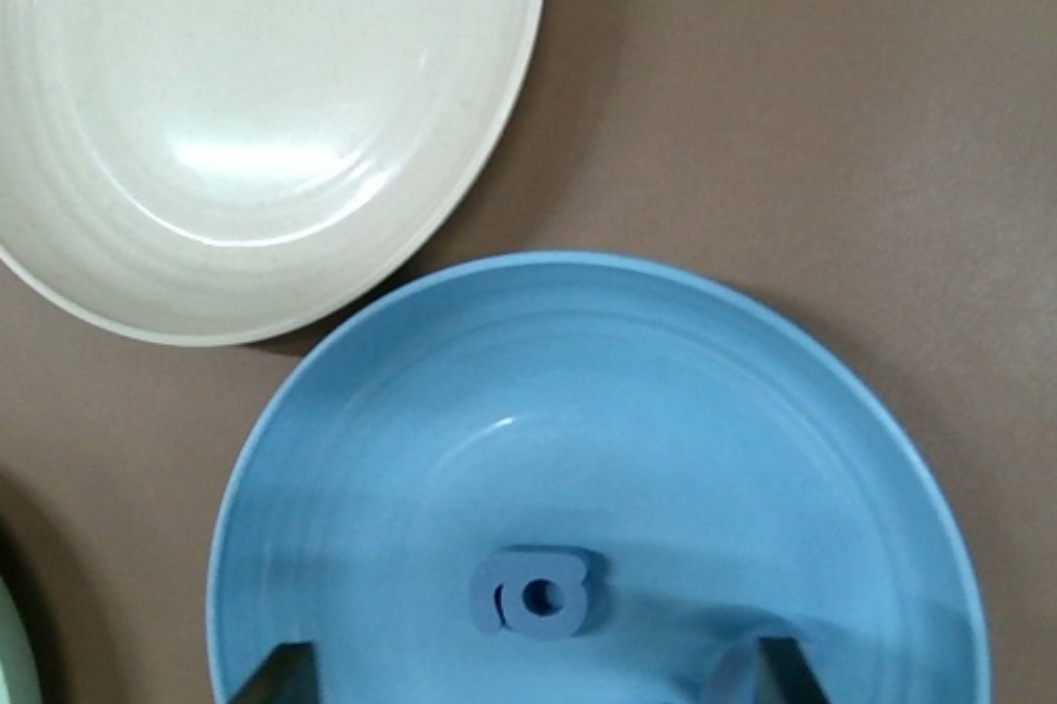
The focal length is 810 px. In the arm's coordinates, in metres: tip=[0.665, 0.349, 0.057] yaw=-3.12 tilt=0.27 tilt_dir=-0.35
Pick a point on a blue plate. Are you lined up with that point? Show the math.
Blue plate: pixel (608, 402)
Spot straight below the gripper: (598, 583)
Error right in the image ≈ 0.003 m
Error up in the image ≈ 0.048 m
Image right, in the arm's axes = (cos(yaw), sin(yaw)) = (cos(-3.12), sin(-3.12)) = (-1.000, -0.022)
Image up, in the arm's axes = (-sin(yaw), cos(yaw)) = (0.022, -1.000)
Move = error right * image right + error up * image up = 0.003 * (-1.000, -0.022) + 0.048 * (0.022, -1.000) = (-0.002, -0.048) m
New position = tip + move = (0.665, 0.349) + (-0.002, -0.048) = (0.663, 0.301) m
Distance to move = sqrt((-0.002)^2 + (-0.048)^2) = 0.048 m
Lined up (within 0.02 m)? 0.048 >= 0.02, so no
